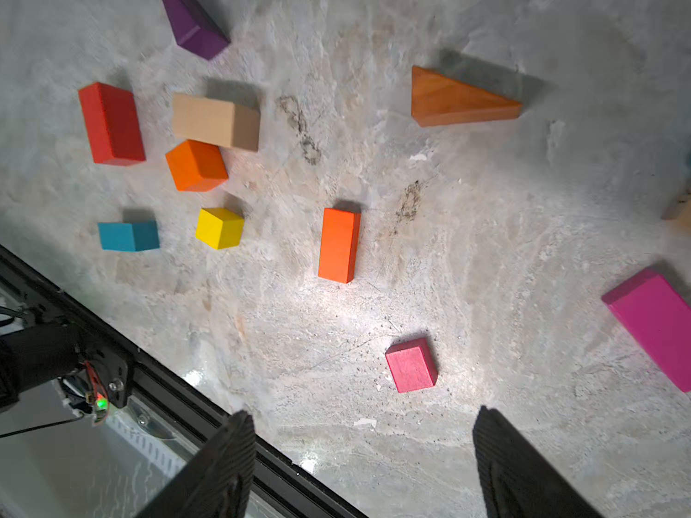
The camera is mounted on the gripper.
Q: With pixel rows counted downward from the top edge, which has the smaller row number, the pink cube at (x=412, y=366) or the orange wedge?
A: the orange wedge
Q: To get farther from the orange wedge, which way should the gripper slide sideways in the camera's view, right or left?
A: left
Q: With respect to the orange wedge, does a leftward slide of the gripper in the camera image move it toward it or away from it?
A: away from it
